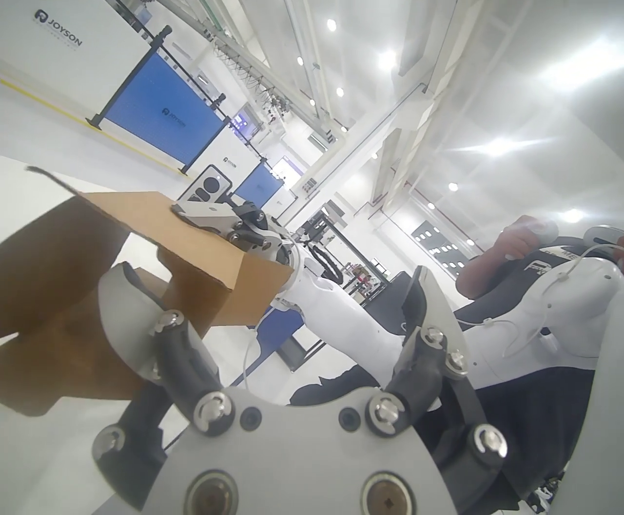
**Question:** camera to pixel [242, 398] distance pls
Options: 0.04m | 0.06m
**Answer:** 0.06m

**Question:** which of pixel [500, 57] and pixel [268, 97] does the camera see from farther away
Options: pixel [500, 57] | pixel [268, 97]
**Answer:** pixel [268, 97]

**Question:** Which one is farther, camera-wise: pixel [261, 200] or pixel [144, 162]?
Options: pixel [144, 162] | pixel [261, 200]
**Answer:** pixel [261, 200]

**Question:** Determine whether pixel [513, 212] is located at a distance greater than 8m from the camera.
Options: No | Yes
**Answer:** No

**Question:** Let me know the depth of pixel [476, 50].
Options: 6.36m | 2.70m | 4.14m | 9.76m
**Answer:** 4.14m

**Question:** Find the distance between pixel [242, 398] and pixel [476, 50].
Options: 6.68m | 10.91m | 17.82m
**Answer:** 6.68m

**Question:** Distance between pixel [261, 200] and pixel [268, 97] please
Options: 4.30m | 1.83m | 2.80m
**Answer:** 2.80m

